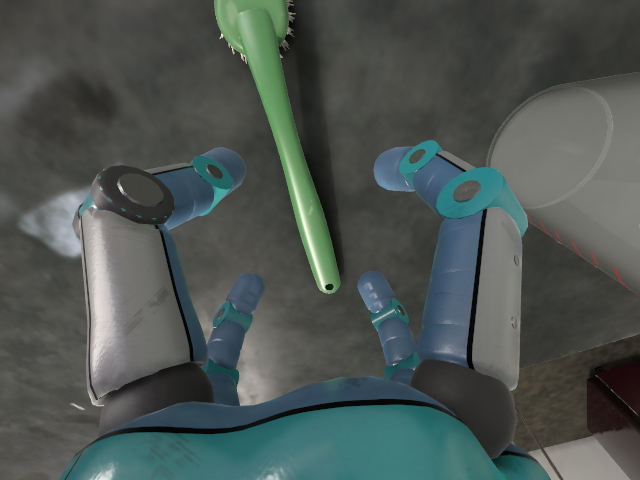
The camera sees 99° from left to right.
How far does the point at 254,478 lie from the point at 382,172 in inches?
3.61

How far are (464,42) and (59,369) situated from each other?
522 millimetres

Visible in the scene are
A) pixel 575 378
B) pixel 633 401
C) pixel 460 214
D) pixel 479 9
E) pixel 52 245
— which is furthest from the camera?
pixel 575 378

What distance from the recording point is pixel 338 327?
310mm

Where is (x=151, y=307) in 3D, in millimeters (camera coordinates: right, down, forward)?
(-28, 11, 46)

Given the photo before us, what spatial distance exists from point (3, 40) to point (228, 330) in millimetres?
255

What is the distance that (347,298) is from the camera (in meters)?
0.292

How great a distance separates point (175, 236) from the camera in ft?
0.835

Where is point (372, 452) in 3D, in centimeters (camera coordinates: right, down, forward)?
(0.5, 2.1, 2.7)

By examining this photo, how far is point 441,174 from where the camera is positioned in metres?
0.072

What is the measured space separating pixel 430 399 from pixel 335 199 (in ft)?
0.710

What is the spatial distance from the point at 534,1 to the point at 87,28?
0.987 ft

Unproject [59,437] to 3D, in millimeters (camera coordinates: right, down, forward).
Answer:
(-366, 277, 387)

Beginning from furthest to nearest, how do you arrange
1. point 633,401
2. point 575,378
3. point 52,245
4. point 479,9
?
point 575,378 → point 633,401 → point 52,245 → point 479,9

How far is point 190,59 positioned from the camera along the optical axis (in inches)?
7.64

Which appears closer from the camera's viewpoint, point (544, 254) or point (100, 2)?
point (100, 2)

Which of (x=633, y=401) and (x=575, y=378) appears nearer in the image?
(x=633, y=401)

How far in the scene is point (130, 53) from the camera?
191mm

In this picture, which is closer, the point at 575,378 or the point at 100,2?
the point at 100,2

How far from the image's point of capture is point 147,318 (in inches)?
1.75

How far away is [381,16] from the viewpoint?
186 millimetres

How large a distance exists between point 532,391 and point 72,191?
2.301m

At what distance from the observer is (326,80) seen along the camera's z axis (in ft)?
0.663
